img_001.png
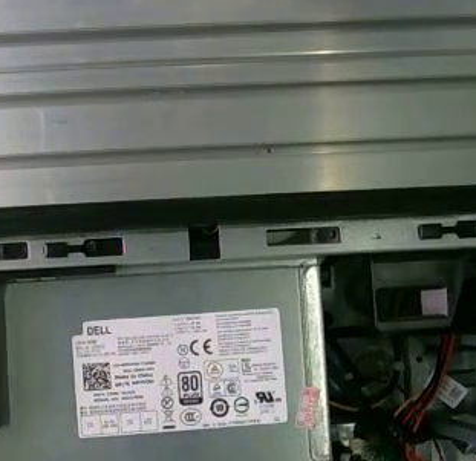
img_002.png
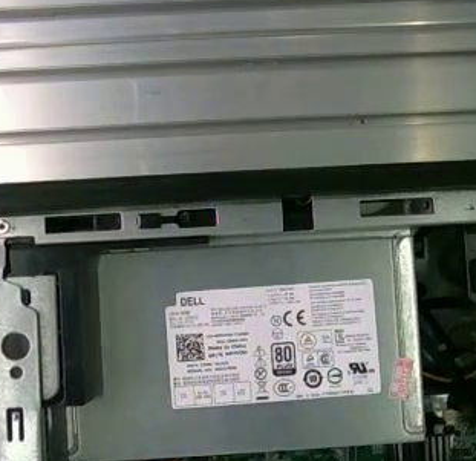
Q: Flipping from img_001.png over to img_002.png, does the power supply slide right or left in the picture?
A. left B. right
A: B
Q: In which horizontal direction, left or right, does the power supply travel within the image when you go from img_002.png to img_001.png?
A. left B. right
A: A
